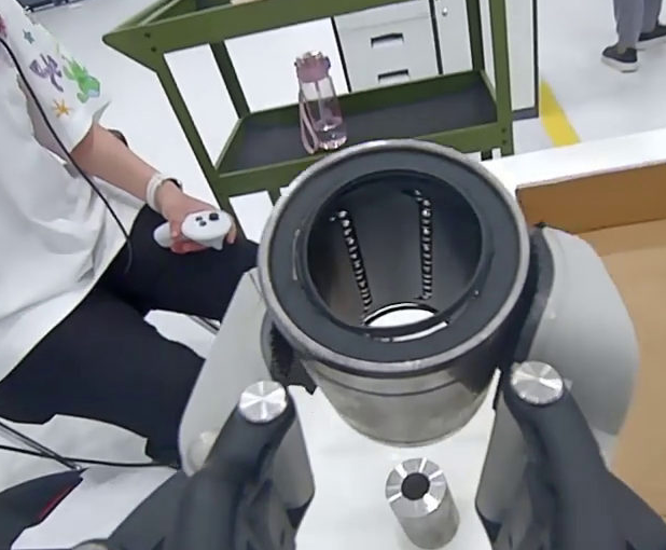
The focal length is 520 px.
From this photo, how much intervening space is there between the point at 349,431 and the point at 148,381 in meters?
0.432

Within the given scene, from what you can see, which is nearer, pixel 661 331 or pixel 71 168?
pixel 661 331

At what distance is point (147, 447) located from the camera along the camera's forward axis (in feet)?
2.588

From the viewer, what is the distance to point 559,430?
0.077 m

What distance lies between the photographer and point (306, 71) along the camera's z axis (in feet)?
3.751

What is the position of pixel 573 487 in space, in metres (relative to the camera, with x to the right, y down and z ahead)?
(0.033, 0.030, 0.069)

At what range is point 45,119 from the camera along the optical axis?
770 millimetres

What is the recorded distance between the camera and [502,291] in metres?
0.096

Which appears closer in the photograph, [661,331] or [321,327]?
[321,327]

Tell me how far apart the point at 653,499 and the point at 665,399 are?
0.251 ft

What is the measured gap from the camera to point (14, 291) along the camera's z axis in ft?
2.394

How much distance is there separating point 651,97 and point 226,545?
218.4 cm

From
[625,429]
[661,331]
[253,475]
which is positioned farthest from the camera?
[661,331]

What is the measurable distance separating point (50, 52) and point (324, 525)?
77.3 centimetres

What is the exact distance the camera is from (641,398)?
1.122ft

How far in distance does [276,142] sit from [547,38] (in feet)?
6.379

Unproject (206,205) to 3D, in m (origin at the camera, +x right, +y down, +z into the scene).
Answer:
(-0.187, -0.101, 0.790)

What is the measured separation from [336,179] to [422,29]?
6.160ft

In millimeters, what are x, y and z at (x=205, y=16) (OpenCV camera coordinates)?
(-220, -437, 908)

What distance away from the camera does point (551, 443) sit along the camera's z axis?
0.076m

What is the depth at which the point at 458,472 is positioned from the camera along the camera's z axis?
0.358 metres

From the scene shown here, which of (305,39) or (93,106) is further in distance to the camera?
(305,39)

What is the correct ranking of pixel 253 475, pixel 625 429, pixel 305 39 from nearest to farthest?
pixel 253 475
pixel 625 429
pixel 305 39
